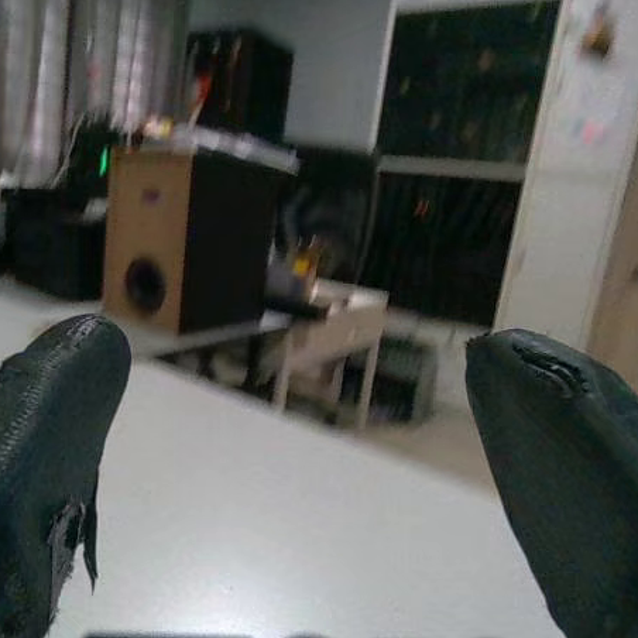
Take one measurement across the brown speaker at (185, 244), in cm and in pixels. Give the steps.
Actual size ≈ 31.8 cm
Edges: (169, 329), (203, 153)
Size in the image = √((203 - 169)² + (329 - 153)²) = 179 px
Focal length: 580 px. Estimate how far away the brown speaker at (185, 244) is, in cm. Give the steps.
Depth = focal length × actual size / size in the image = 580 × 31.8 / 179 = 103.0 cm
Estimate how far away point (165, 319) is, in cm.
105.5
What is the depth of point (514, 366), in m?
0.086
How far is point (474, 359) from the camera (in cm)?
9.8
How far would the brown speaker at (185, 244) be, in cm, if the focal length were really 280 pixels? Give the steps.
Depth = focal length × actual size / size in the image = 280 × 31.8 / 179 = 49.7 cm
